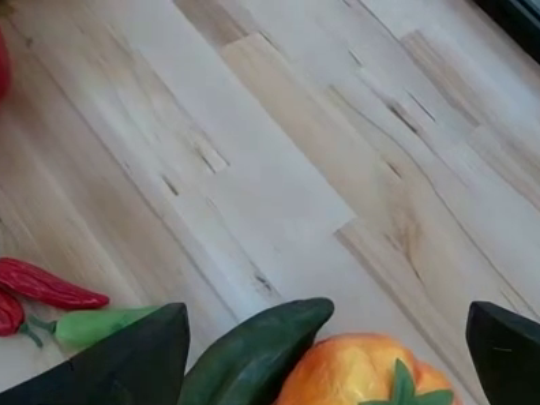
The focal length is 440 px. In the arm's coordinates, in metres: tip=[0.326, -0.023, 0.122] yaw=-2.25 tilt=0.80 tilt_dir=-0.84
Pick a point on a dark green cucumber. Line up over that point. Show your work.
Dark green cucumber: pixel (232, 386)
Where the gripper would land: (275, 382)
Offset right in the picture ≈ -0.020 m
Offset up in the picture ≈ -0.003 m
Picture right, in the arm's axes = (cos(yaw), sin(yaw)) = (cos(-2.25), sin(-2.25)) = (-0.628, -0.778)
Picture up, in the arm's axes = (-sin(yaw), cos(yaw)) = (0.778, -0.628)
Move = offset right × picture right + offset up × picture up = -0.020 × (-0.628, -0.778) + (-0.003) × (0.778, -0.628) = (0.010, 0.017) m
Goal = tip + move = (0.326, -0.023) + (0.010, 0.017) = (0.336, -0.006) m
Length of the move = √(0.010² + 0.017²) = 0.01972 m
Already lined up (within 0.02 m)? 0.01972 < 0.02, so yes
